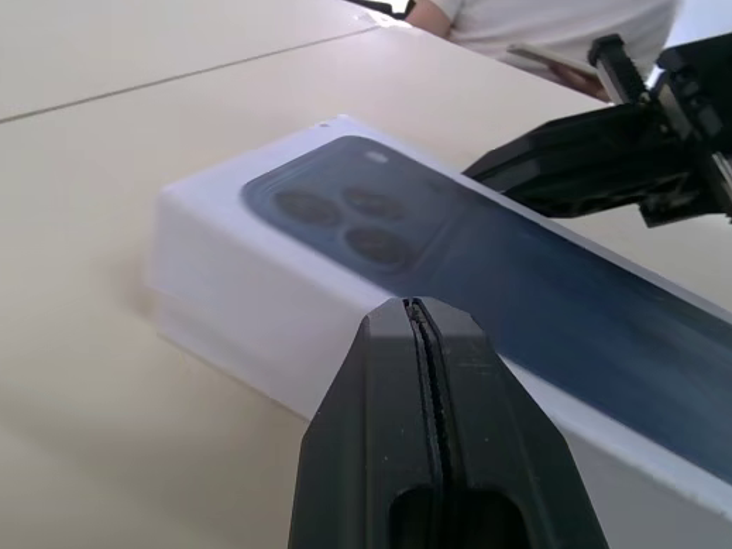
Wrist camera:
### Judging from the image, how far is the white box at (248, 306) from the point at (384, 342)?
~0.052 m

### Judging from the image, how far is the point at (652, 453) from the point at (107, 291)?
~0.130 m

### Judging from the image, how far is the point at (64, 407) from the point at (141, 390)?
~0.016 m

### Judging from the image, how far is the point at (468, 240) from the point at (243, 295)?
~0.061 m

### does the white box at (248, 306) sit closer to the lens than the point at (107, 291) does
yes

### How far into the scene is the point at (468, 240), counting from the camera?
~0.147 m

### Quick one: depth of the point at (384, 342)?
~0.077 m

### What's the distance from my viewpoint to the point at (652, 453)?
~0.104 m

